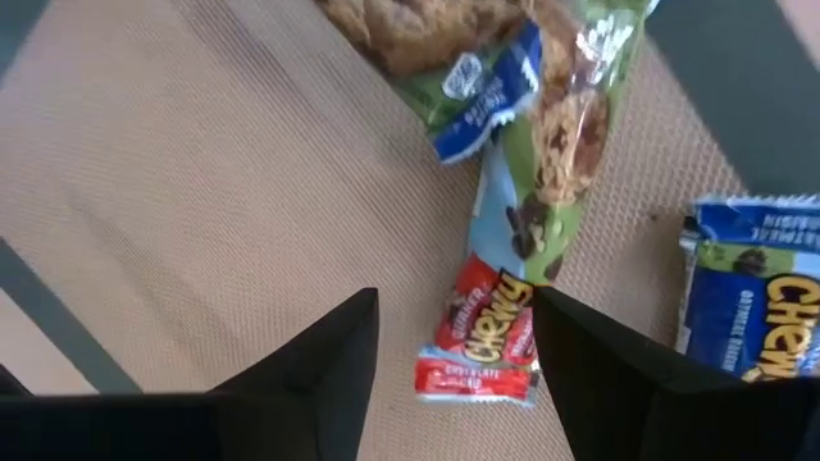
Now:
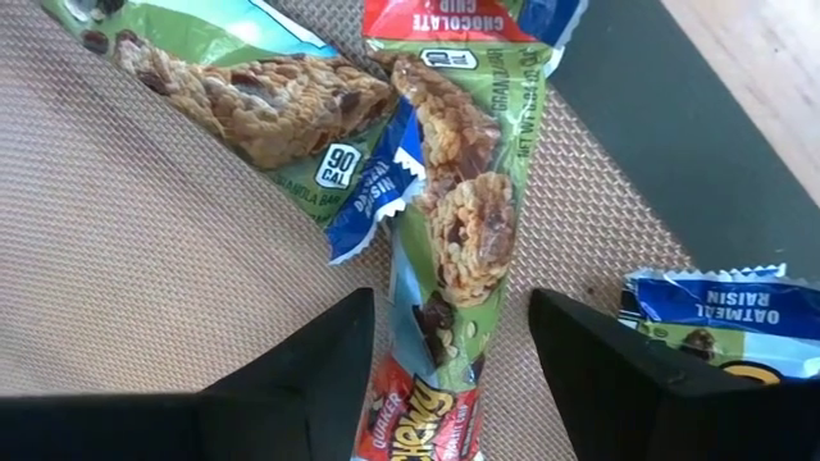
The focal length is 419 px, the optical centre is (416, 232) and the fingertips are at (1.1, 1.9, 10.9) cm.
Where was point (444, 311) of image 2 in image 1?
[537, 209]
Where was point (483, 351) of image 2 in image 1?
[562, 254]
